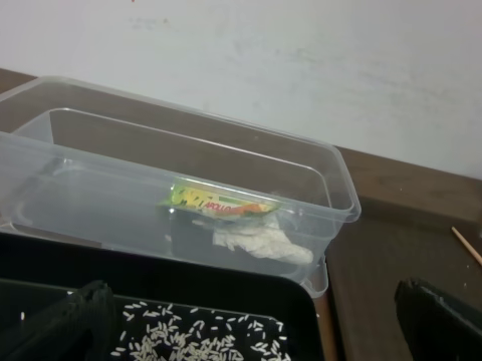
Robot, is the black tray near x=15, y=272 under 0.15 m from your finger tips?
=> Nope
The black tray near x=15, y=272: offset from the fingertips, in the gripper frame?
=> Left: 0.180 m, then down: 0.097 m, then forward: 0.118 m
